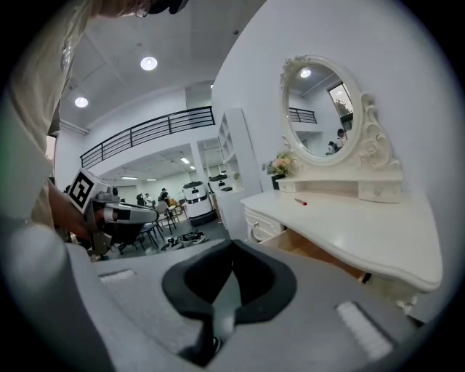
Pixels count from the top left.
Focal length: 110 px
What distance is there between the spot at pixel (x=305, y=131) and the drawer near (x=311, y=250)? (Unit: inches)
approx. 28.3 in

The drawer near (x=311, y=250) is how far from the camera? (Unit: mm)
approx. 330 mm

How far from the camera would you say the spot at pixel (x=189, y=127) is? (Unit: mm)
approx. 3335 mm

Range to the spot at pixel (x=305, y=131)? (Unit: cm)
approx. 62.8 cm

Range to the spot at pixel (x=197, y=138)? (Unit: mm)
approx. 3352 mm

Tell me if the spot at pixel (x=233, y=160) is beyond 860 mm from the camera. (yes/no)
yes

